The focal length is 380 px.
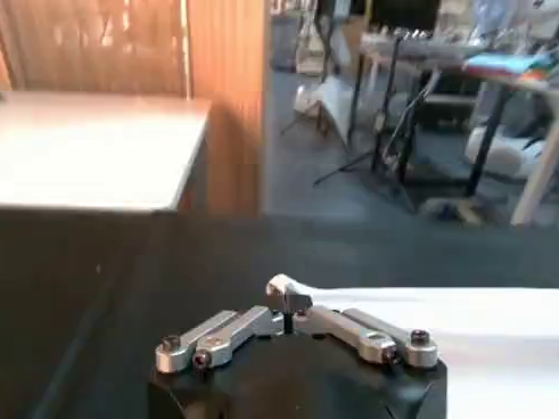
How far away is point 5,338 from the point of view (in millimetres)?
285

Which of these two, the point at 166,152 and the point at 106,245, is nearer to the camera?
the point at 106,245

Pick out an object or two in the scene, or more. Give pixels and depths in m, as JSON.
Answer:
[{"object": "white fabric", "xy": [498, 329], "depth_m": 0.326}]

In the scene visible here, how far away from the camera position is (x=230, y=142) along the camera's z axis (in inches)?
38.23

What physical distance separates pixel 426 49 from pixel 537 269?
221.4 centimetres

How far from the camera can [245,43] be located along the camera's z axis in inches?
32.01

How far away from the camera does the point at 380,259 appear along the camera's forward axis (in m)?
0.407

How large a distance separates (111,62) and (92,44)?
0.207 ft

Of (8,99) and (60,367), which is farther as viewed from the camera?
(8,99)

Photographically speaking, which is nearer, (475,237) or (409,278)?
(409,278)

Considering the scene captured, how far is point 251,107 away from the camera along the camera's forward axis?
34.42 inches

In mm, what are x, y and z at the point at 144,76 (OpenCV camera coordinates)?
(-385, -377, 1050)

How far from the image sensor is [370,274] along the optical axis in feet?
1.258

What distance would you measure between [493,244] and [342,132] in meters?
2.988

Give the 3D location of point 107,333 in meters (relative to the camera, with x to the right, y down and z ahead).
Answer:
(-0.139, 0.100, 0.298)

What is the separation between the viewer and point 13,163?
56.5cm

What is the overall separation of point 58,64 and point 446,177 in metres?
2.353

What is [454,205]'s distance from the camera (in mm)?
2237
